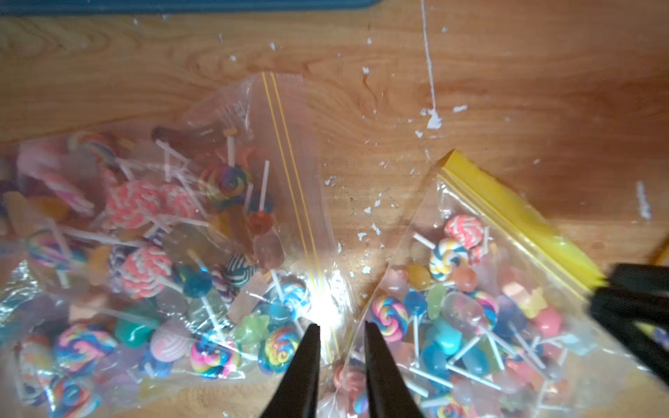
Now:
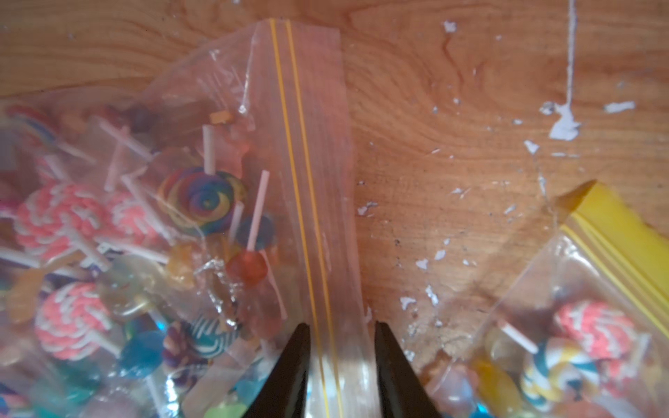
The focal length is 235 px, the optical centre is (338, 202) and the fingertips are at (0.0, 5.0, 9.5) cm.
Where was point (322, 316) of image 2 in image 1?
[311, 253]
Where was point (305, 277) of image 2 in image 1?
[297, 228]
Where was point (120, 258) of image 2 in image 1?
[176, 225]
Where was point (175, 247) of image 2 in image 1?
[211, 215]
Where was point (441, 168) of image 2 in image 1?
[371, 151]
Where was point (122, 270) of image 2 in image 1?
[178, 233]
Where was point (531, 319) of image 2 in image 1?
[433, 233]
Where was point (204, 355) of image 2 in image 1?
[237, 283]
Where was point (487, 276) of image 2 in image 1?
[406, 211]
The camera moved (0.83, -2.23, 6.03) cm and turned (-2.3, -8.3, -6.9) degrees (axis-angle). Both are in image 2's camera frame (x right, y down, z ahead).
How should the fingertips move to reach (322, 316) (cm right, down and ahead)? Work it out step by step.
Match in image 1: (311, 253)
Lens distortion: small
Without the rotation = (311, 253) rotated by (2.3, 8.3, 6.9) degrees = (340, 241)
Disparity in y = 241 - 316 = -75 px
Pixels from centre = 241 - 202 = 39 px
Depth = (focal length * move down - pixels from centre * move ahead) / disparity = (235 * (-2.23) - 39 * 6.03) / (-75) = (-524.05 - 235.17) / (-75) = -759.22 / (-75) = 10.1 cm
Right of the camera: about -0.7 cm
Down from the camera: about 4.6 cm
From the fingertips = (right, down, depth) - fingertips = (-0.7, 4.6, 10.1) - (0.0, 5.0, 9.5) = (-0.7, -0.4, 0.6) cm
If I closed now, would that point be between the fingertips? maybe
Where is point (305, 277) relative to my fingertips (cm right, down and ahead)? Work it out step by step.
Match in image 1: (297, 228)
Lens distortion: small
Without the rotation = (297, 228) rotated by (2.3, 8.3, 6.9) degrees = (329, 215)
Disparity in y = 215 - 277 = -62 px
Pixels from centre = 215 - 202 = 13 px
Depth = (focal length * move down - pixels from centre * move ahead) / disparity = (235 * (-2.23) - 13 * 6.03) / (-62) = (-524.05 - 78.39) / (-62) = -602.44 / (-62) = 9.7 cm
Right of the camera: about -1.4 cm
Down from the camera: about 2.9 cm
From the fingertips = (right, down, depth) - fingertips = (-1.4, 2.9, 9.7) - (0.0, 5.0, 9.5) = (-1.4, -2.1, 0.2) cm
If I closed now, would that point be between the fingertips? no
